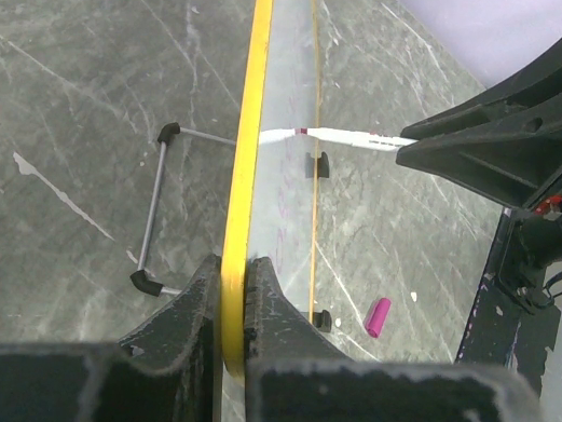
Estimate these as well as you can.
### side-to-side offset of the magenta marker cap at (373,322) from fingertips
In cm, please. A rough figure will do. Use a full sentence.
The TCP must translate sideways to align with the magenta marker cap at (373,322), by 11 centimetres to the right.

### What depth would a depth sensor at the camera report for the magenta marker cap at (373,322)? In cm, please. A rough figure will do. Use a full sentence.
The distance from the camera to the magenta marker cap at (373,322) is 44 centimetres.

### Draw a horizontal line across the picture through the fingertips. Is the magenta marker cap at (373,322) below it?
Yes.

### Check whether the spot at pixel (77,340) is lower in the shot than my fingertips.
Yes.

